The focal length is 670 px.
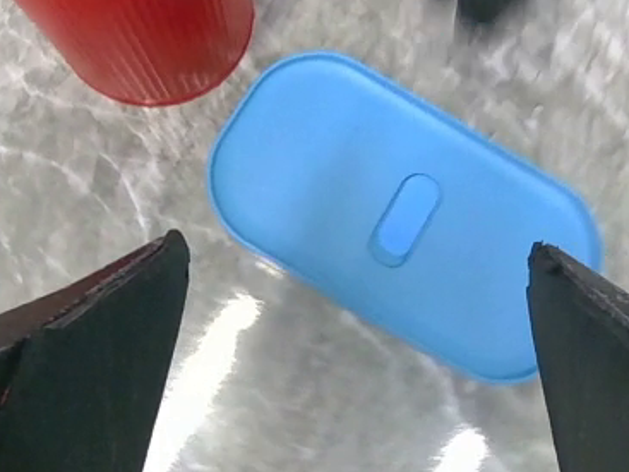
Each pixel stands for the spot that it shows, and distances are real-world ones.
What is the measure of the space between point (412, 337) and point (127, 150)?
17.9cm

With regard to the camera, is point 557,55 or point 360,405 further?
point 557,55

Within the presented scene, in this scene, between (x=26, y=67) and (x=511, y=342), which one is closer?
(x=511, y=342)

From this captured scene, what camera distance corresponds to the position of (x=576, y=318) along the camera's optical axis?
0.366ft

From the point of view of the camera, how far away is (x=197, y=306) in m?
0.35

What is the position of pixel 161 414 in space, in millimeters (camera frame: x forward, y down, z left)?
(347, 87, 74)

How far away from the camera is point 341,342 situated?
35.2 cm

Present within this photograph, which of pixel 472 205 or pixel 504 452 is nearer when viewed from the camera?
pixel 472 205

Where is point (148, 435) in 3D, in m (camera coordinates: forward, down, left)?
(0.134, 0.037, 0.031)

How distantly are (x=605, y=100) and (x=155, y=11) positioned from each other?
0.842 feet

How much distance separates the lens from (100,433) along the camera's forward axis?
113mm

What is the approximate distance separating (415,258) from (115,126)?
6.91 inches

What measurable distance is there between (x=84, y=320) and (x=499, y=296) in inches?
9.26

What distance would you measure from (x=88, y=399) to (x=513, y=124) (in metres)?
0.31

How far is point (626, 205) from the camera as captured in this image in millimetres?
364

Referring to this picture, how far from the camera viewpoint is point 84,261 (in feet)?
1.17

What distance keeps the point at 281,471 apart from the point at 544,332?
0.24 m

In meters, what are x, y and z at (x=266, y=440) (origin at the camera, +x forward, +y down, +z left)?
(0.346, 0.100, 0.023)

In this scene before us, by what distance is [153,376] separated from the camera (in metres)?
0.14

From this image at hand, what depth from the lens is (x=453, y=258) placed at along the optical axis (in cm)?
31.0

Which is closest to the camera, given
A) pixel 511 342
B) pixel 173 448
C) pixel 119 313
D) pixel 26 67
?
pixel 119 313

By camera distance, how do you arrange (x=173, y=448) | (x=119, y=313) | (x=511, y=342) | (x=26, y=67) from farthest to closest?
(x=26, y=67)
(x=173, y=448)
(x=511, y=342)
(x=119, y=313)

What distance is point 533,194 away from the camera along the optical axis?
313 mm
